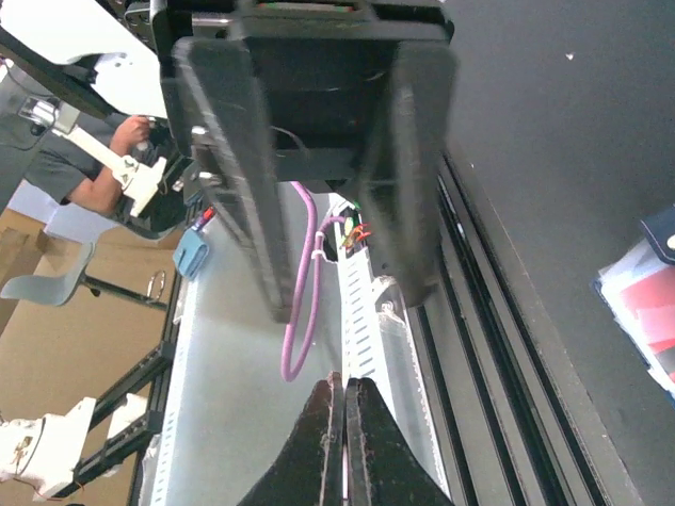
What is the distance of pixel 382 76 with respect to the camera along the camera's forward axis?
13.9 cm

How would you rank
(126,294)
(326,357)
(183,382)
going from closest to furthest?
(326,357)
(183,382)
(126,294)

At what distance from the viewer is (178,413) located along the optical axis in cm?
58.9

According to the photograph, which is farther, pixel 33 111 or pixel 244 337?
pixel 33 111

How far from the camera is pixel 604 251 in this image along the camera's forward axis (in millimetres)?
259

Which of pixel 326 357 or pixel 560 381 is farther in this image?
pixel 326 357

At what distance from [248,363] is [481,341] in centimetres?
31.1

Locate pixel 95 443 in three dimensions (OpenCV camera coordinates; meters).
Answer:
(-0.454, 0.358, 0.767)

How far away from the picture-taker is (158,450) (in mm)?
583

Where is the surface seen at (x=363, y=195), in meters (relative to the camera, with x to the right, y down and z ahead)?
(0.010, -0.023, 0.165)

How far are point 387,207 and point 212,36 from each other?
7.9 centimetres

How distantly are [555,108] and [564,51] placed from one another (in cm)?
5.8

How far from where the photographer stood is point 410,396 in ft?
1.032

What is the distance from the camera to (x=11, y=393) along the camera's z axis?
214.3 centimetres

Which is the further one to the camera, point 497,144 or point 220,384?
point 220,384

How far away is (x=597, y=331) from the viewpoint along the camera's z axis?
243 mm

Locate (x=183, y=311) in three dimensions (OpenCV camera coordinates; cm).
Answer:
(-27.1, 10.4, 73.2)

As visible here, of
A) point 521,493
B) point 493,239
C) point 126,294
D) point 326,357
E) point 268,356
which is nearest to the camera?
point 521,493

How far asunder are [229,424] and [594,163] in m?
0.446

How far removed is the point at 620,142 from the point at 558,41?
136 millimetres

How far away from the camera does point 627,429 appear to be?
0.213 metres

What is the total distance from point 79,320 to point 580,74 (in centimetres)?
257.3

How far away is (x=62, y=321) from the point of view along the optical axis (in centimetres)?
223.6
